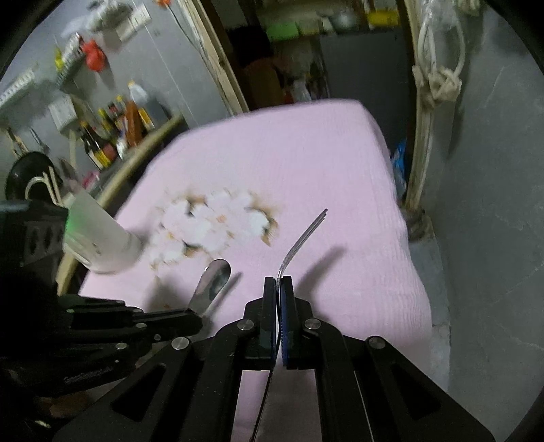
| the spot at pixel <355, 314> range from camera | 128 mm. |
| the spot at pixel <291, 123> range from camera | 326 mm. |
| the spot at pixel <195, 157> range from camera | 344 mm. |
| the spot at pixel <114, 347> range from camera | 73 mm. |
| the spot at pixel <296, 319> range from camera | 86 mm. |
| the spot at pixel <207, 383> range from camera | 48 mm. |
